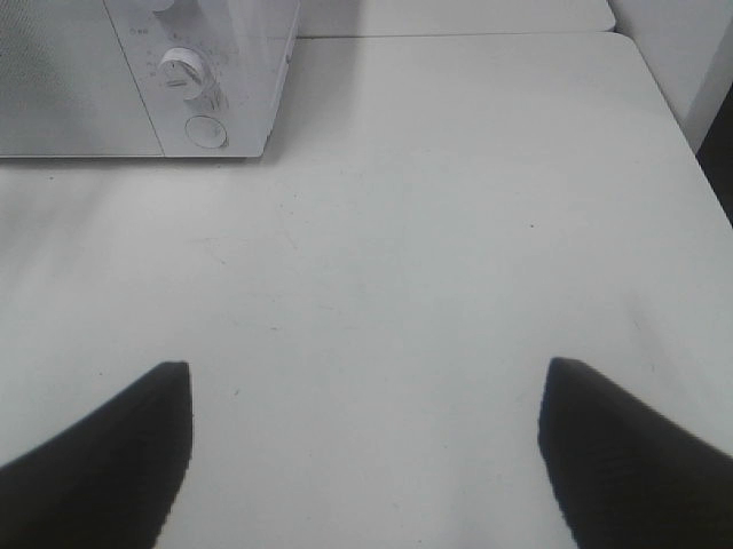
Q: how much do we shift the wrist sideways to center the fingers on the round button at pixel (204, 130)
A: 13.4 cm to the left.
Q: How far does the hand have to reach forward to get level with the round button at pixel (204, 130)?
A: 41.5 cm.
